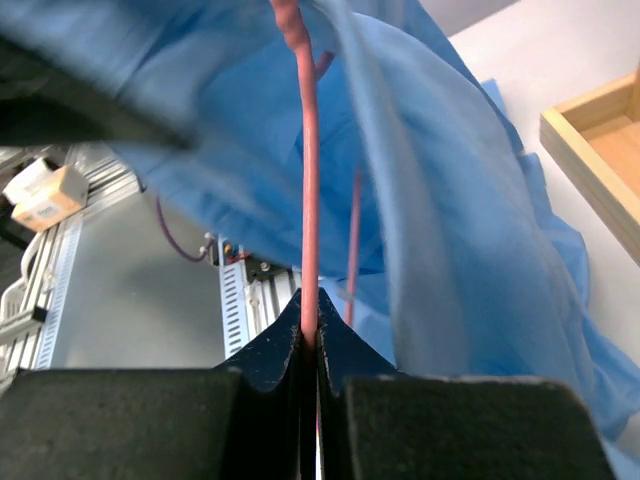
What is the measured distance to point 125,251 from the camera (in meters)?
0.735

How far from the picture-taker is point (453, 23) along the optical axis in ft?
2.351

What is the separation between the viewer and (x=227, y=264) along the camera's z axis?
0.611 metres

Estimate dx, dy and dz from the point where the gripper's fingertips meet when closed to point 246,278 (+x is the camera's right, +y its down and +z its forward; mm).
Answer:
(-105, 32, 431)

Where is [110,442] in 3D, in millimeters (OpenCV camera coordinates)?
(-16, 16, 30)

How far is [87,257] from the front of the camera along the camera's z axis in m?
0.773

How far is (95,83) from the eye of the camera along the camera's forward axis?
0.096m

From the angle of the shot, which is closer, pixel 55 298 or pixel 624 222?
pixel 624 222

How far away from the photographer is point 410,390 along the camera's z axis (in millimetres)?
33

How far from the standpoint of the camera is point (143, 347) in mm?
589

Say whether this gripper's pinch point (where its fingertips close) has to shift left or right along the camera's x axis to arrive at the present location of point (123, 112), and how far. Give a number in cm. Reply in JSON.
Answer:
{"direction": "left", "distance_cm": 4.7}

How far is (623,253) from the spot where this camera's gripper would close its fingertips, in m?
0.399

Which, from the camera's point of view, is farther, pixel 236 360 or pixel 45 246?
pixel 45 246

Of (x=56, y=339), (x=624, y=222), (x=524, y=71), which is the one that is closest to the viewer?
(x=624, y=222)

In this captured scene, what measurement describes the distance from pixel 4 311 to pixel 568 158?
1526 millimetres

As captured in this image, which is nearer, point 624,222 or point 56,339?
point 624,222

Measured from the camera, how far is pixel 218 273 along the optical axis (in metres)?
0.609

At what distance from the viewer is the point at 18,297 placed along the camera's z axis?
1.232 m

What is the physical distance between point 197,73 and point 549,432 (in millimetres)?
109

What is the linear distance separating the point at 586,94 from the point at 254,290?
0.485 metres

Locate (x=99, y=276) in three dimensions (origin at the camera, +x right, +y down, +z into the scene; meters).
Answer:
(-0.412, 0.062, 0.727)

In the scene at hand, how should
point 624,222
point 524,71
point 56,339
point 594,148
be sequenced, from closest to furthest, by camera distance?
point 624,222, point 594,148, point 524,71, point 56,339

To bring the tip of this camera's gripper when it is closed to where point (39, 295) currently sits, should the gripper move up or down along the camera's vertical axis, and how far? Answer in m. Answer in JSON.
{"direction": "down", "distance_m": 0.083}

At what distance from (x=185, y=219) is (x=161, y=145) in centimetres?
63.9

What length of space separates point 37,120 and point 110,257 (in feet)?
2.306

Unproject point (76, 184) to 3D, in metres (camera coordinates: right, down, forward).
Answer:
(-0.561, -0.136, 0.894)
